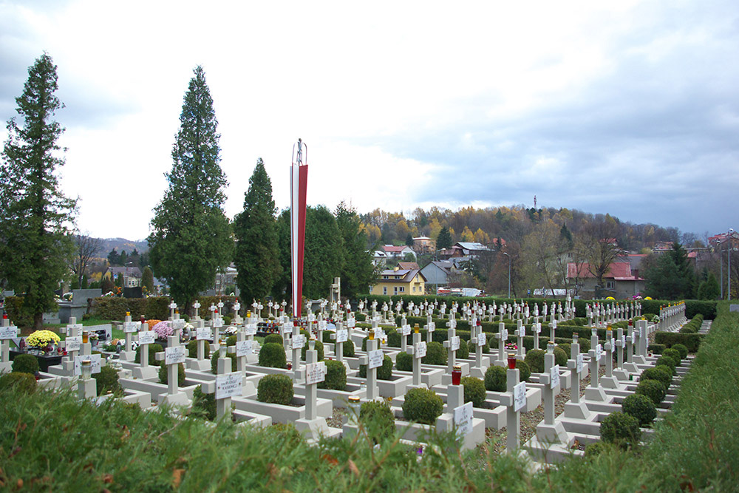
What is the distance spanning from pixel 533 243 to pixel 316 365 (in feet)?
136

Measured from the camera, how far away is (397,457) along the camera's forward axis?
2.73 meters

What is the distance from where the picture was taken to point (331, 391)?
975 centimetres

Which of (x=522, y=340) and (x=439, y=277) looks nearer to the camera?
(x=522, y=340)

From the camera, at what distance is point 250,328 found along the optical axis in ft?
46.0

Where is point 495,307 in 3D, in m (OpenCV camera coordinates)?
(8.12, 3.96, 31.27)

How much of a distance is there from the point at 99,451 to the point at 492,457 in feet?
6.78

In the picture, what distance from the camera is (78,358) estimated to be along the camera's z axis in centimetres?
889

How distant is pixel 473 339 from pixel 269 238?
18.6 metres

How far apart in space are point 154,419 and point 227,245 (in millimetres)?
23735

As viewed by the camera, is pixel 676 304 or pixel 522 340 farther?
pixel 676 304

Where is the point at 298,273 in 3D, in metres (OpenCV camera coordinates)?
(-2.94, 1.14, 20.17)

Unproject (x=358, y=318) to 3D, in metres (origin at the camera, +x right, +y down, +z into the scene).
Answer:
(-0.59, 3.98, 26.89)

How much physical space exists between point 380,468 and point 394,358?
12.3 metres

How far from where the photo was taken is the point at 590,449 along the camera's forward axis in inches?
195

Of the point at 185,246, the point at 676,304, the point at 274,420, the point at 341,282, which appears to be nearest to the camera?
the point at 274,420

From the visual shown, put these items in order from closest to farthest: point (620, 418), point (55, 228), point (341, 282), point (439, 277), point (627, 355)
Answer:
point (620, 418) → point (627, 355) → point (55, 228) → point (341, 282) → point (439, 277)

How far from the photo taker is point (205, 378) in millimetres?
11461

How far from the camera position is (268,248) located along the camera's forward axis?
3002cm

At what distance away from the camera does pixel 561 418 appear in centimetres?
807

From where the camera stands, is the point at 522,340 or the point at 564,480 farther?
the point at 522,340

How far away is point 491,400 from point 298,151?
47.5 feet

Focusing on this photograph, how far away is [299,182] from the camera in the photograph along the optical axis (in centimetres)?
2086
